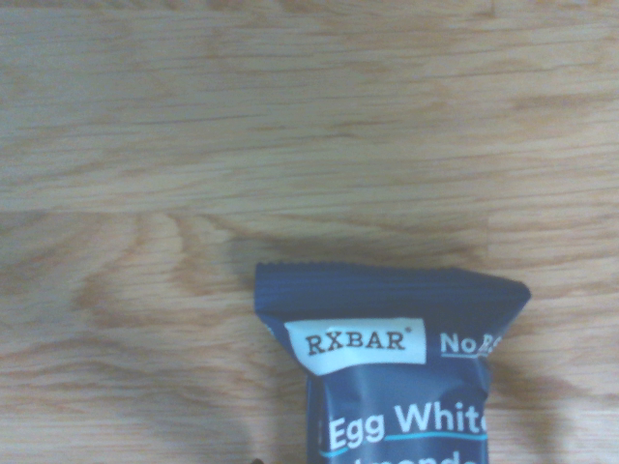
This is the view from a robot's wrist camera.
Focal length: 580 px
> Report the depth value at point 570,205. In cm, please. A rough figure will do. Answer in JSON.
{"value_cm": 16}
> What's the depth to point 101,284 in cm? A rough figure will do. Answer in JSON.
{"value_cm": 16}
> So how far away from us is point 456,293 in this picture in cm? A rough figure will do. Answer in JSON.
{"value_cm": 14}
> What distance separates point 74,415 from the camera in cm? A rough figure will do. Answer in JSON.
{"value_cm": 16}
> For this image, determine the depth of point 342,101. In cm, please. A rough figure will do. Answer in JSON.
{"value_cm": 16}
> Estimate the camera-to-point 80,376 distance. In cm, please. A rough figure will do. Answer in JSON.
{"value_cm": 16}
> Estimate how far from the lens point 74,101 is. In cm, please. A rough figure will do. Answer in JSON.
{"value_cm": 15}
